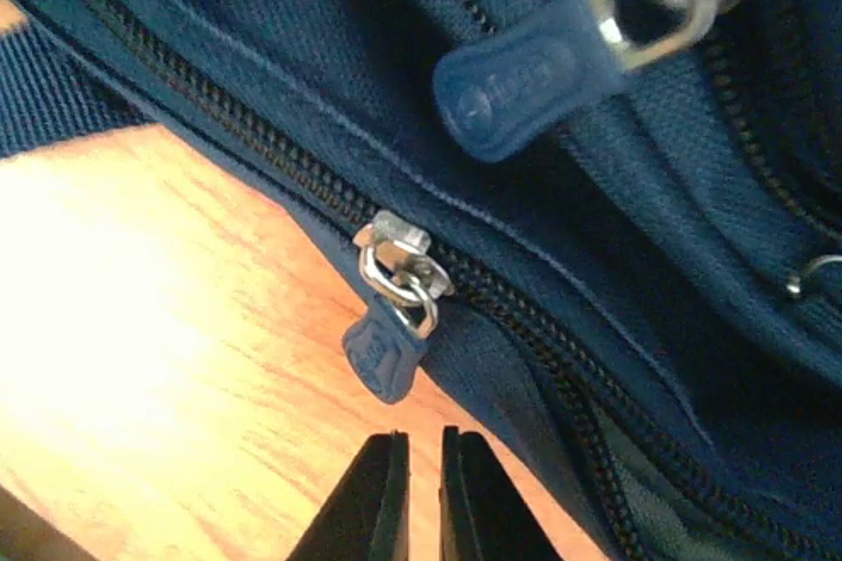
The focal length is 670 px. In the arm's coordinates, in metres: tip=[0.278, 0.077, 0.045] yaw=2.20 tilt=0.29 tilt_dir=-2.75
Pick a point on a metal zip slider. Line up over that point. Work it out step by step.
Metal zip slider: pixel (386, 342)
Going straight down, the gripper lands at: (412, 376)
Offset right in the image ~ -0.005 m
Offset up in the image ~ 0.017 m
Image right, in the arm's axes = (cos(yaw), sin(yaw)) = (cos(2.20), sin(2.20)) = (-0.589, 0.808)
Image up, in the arm's axes = (-sin(yaw), cos(yaw)) = (-0.808, -0.589)
Move = offset right * image right + offset up * image up = -0.005 * (-0.589, 0.808) + 0.017 * (-0.808, -0.589) = (-0.011, -0.014) m
New position = tip + move = (0.278, 0.077) + (-0.011, -0.014) = (0.267, 0.063) m
Distance to move = sqrt((-0.011)**2 + (-0.014)**2) = 0.018 m
Lined up before moving (within 0.02 m)? 0.018 < 0.02, so yes
